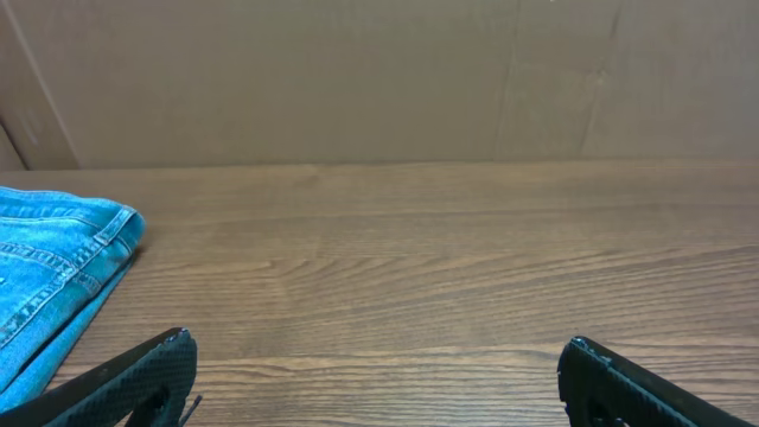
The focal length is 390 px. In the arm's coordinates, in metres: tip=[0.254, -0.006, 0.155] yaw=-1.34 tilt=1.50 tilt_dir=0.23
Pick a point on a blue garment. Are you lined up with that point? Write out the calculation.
Blue garment: pixel (69, 235)
Where the gripper would land if lowered straight down: below the image
Offset right in the image ≈ -0.276 m
Offset up in the image ≈ 0.216 m
Image right, in the arm's axes = (cos(yaw), sin(yaw)) = (cos(-1.34), sin(-1.34)) = (0.229, -0.973)
Image up, in the arm's axes = (-sin(yaw), cos(yaw)) = (0.973, 0.229)
Move = offset right * image right + offset up * image up = -0.276 * (0.229, -0.973) + 0.216 * (0.973, 0.229) = (0.147, 0.318) m
Target = tip + move = (0.254, -0.006) + (0.147, 0.318) = (0.401, 0.312) m
Distance to move = sqrt(0.147^2 + 0.318^2) = 0.350 m
Lined up (within 0.02 m)? 0.350 >= 0.02, so no
